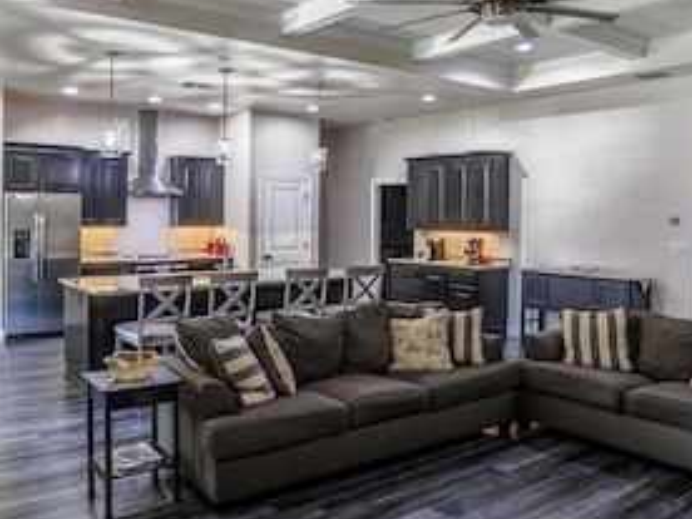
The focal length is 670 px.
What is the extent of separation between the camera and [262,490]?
3.65m

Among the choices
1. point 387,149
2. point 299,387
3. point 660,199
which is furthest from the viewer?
point 387,149

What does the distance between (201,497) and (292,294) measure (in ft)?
9.61

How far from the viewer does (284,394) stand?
13.2ft

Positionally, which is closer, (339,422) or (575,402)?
(339,422)

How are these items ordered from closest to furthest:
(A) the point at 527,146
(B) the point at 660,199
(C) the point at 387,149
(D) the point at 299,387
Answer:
(D) the point at 299,387 < (B) the point at 660,199 < (A) the point at 527,146 < (C) the point at 387,149

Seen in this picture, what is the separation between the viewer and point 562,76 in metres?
7.15

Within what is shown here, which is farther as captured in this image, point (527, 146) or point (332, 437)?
point (527, 146)

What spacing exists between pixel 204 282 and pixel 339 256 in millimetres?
5578

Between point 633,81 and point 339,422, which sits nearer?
point 339,422

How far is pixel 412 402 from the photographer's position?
4.22m

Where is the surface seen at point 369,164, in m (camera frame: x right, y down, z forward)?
(0.36, -1.56, 10.63)

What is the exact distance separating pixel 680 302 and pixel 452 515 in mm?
4594

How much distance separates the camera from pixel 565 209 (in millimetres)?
8088

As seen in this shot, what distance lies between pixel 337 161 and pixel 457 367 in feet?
22.6

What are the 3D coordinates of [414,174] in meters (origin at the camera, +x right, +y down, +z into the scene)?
(0.95, -1.23, 9.41)

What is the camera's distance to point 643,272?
24.2ft

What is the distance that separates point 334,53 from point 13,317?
483cm

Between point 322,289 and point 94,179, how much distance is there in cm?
379

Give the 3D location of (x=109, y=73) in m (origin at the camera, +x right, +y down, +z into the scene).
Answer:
(-2.41, -1.89, 6.54)

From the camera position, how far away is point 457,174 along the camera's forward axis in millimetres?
8901

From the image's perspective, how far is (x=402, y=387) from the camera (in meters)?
4.26

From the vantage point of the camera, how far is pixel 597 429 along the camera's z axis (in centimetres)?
448
